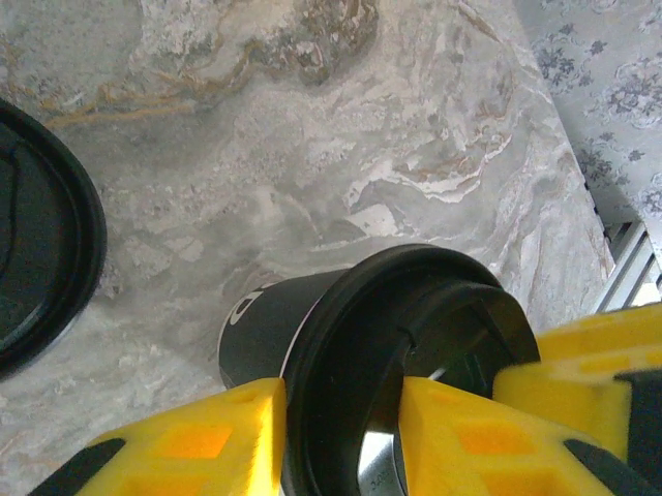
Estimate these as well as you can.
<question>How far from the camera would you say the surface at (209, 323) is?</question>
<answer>19.2 cm.</answer>
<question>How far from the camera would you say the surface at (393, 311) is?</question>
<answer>9.8 cm.</answer>
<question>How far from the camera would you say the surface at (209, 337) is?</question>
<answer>19.1 cm.</answer>
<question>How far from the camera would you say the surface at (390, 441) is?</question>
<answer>9.2 cm.</answer>
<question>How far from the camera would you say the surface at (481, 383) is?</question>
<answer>11.2 cm.</answer>
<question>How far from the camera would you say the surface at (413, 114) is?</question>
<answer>26.7 cm.</answer>
